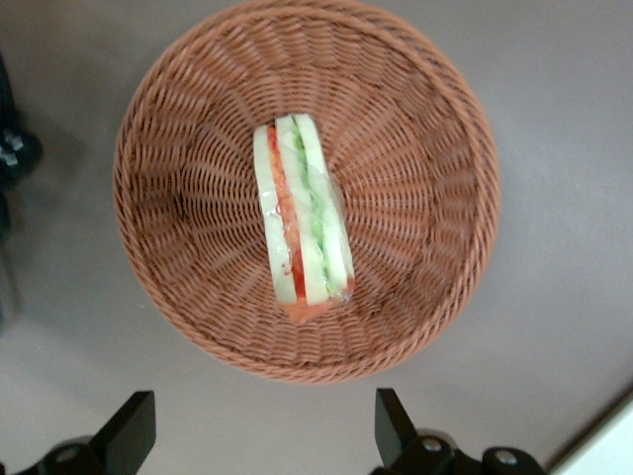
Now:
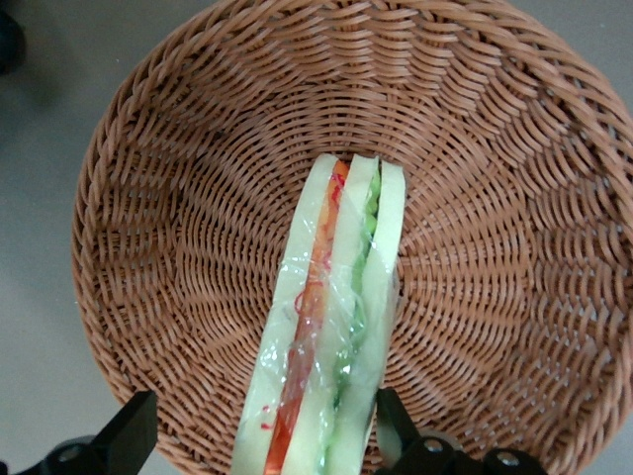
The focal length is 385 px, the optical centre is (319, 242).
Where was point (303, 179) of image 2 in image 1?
[251, 149]
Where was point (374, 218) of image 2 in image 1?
[302, 148]
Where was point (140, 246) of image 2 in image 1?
[169, 240]
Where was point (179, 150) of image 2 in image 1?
[168, 167]
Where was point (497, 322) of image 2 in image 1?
[414, 188]
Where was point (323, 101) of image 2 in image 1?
[244, 95]
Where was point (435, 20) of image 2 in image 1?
[283, 19]
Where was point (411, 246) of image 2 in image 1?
[339, 163]
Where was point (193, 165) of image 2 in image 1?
[180, 173]
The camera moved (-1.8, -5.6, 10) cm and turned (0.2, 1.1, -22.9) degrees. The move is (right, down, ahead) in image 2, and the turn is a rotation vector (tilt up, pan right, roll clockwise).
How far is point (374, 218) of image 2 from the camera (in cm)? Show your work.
Match in image 1: (302, 148)
Lens distortion: small
With the camera's turn undone = (302, 148) rotated by (-0.2, -1.1, 22.9) degrees = (332, 149)
Disparity in y = 149 − 218 = -69 px
Pixels from centre = 149 − 242 = -93 px
Depth = (focal length × move down − pixels from centre × move ahead) ÷ disparity = (385 × (-5.6) − (-93) × 10) ÷ (-69) = (-2156 − (-930)) ÷ (-69) = -1226 ÷ (-69) = 17.8 cm
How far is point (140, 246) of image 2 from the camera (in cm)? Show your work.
Match in image 1: (169, 240)
Lens distortion: small
With the camera's turn undone = (169, 240) rotated by (-0.2, -1.1, 22.9) degrees = (173, 181)
Disparity in y = 181 − 246 = -65 px
Pixels from centre = 181 − 242 = -61 px
Depth = (focal length × move down − pixels from centre × move ahead) ÷ disparity = (385 × (-5.6) − (-61) × 10) ÷ (-65) = (-2156 − (-610)) ÷ (-65) = -1546 ÷ (-65) = 23.8 cm
